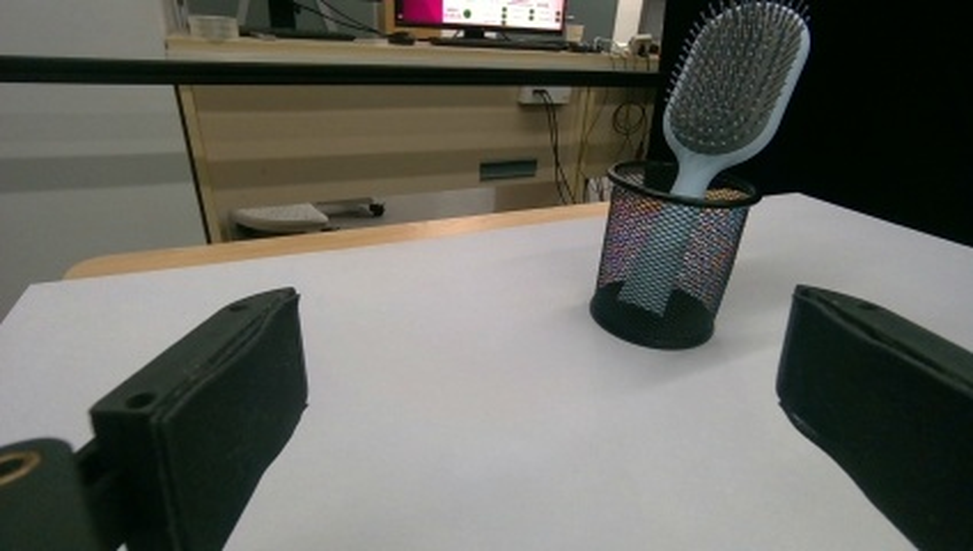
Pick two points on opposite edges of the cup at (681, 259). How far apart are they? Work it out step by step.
True size: about 7.5 cm
Endpoints: (605, 245), (731, 268)
Apparent size = sqrt((731 - 605)^2 + (268 - 245)^2) = 128 px
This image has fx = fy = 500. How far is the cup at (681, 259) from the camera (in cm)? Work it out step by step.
Depth = focal length * true size / apparent size = 500 * 7.5 / 128 = 29.3 cm
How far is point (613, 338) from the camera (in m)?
0.317
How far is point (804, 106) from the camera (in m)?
1.020
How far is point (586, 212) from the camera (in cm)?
61.0
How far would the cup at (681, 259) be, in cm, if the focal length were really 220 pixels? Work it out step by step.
Depth = focal length * true size / apparent size = 220 * 7.5 / 128 = 12.9 cm
